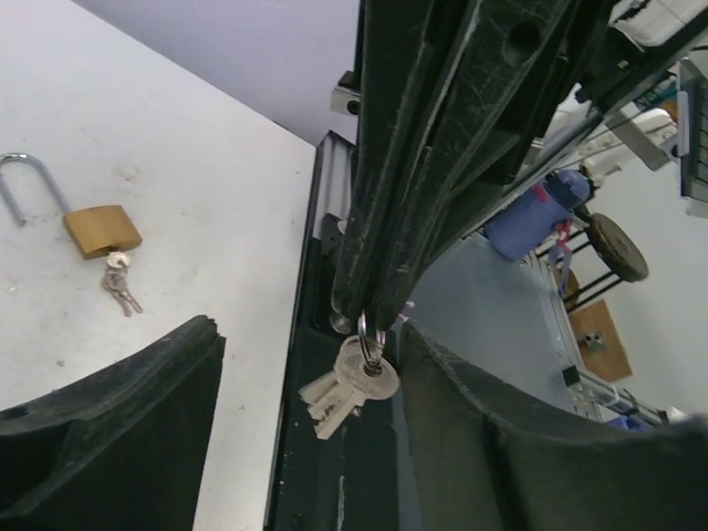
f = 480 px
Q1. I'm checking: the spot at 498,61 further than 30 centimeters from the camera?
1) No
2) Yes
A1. 1) No

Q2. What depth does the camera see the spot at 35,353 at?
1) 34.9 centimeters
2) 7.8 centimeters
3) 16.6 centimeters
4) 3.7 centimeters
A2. 1) 34.9 centimeters

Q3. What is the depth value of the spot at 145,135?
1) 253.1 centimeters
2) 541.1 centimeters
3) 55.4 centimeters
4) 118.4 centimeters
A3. 3) 55.4 centimeters

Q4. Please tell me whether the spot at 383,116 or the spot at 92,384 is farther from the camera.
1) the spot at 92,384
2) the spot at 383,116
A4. 2) the spot at 383,116

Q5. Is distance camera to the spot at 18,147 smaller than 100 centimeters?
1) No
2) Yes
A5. 2) Yes

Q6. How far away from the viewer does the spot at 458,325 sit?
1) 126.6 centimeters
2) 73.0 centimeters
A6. 2) 73.0 centimeters

